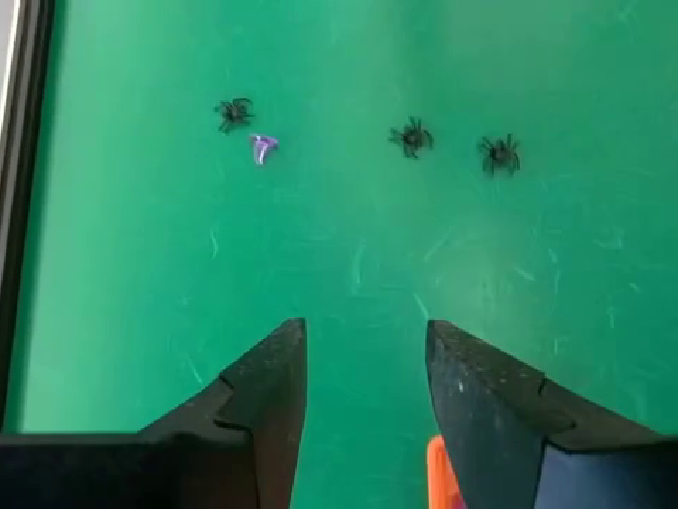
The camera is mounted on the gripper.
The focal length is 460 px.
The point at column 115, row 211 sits 361 millimetres from the camera.
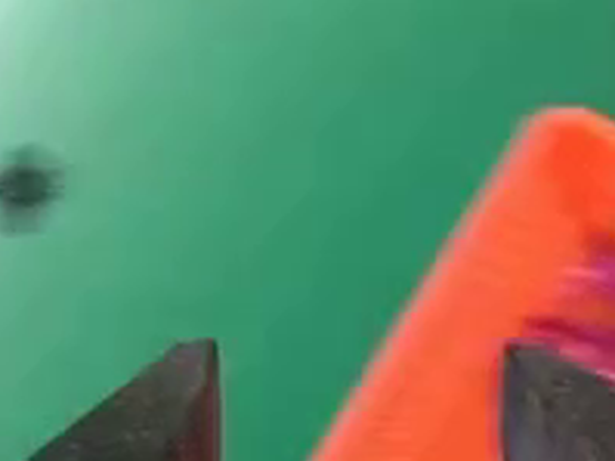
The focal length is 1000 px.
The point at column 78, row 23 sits 388 millimetres from the camera.
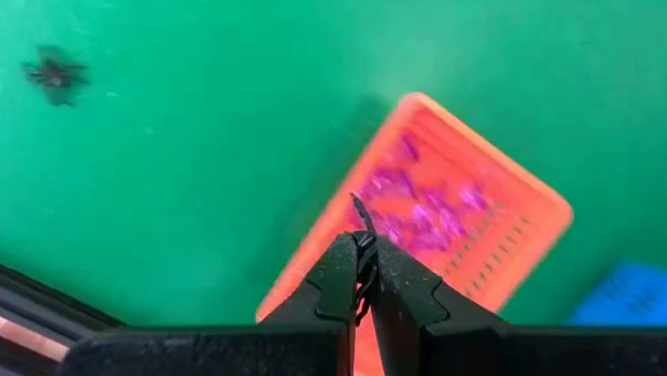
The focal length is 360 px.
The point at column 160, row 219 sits 234 millimetres from the camera.
